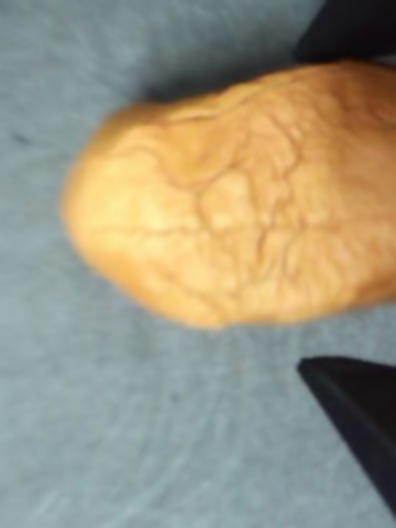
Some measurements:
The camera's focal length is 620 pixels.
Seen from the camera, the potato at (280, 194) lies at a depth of 10.8 cm.
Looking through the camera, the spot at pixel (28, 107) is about 16.2 cm away.
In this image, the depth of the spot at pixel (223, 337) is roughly 16.2 cm.
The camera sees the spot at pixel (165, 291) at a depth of 11.9 cm.
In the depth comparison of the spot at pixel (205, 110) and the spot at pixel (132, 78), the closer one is the spot at pixel (205, 110).
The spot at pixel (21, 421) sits 17.3 cm from the camera.
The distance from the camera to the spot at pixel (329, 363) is 12.1 cm.
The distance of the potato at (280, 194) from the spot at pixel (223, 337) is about 6.3 cm.
